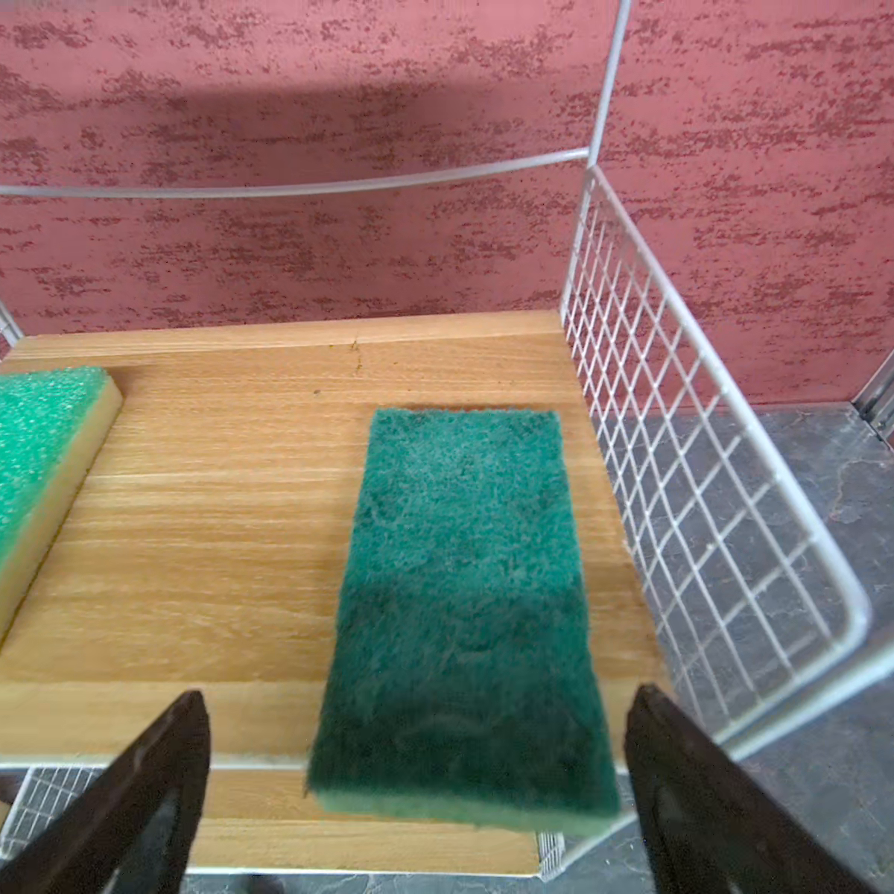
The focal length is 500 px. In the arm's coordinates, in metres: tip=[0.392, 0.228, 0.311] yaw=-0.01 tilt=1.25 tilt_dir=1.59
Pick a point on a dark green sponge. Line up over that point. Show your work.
Dark green sponge: at (461, 715)
Spot straight below the gripper: (414, 762)
Error right in the picture ≈ 0.011 m
Error up in the picture ≈ 0.009 m
Picture right, in the arm's axes = (cos(yaw), sin(yaw)) = (cos(-0.01), sin(-0.01)) = (1.000, -0.010)
Picture up, in the arm's axes = (-sin(yaw), cos(yaw)) = (0.010, 1.000)
Move = error right × picture right + error up × picture up = 0.011 × (1.000, -0.010) + 0.009 × (0.010, 1.000) = (0.011, 0.009) m
Target = tip + move = (0.392, 0.228) + (0.011, 0.009) = (0.403, 0.237) m
Length of the move = √(0.011² + 0.009²) = 0.014 m
Already lined up (within 0.02 m)? 0.014 < 0.02, so yes
